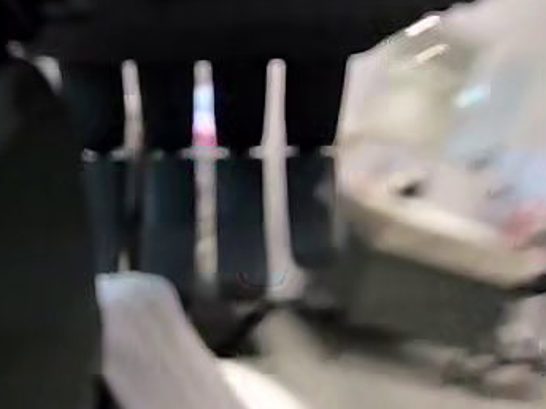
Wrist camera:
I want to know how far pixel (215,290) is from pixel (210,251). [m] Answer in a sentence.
The segment joining pixel (215,290) and pixel (210,251) has a length of 0.01 m.
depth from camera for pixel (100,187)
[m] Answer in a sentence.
Measured from the camera, pixel (100,187) is 0.13 m away.
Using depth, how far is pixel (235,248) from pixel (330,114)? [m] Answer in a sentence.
Measured point to point, pixel (235,248) and pixel (330,114) are 0.04 m apart.
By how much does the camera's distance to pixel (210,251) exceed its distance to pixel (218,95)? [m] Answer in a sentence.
Pixel (210,251) is more remote from the camera than pixel (218,95) by 0.02 m.
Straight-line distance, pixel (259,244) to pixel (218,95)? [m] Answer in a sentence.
Going straight from pixel (259,244) to pixel (218,95) covers 0.04 m.
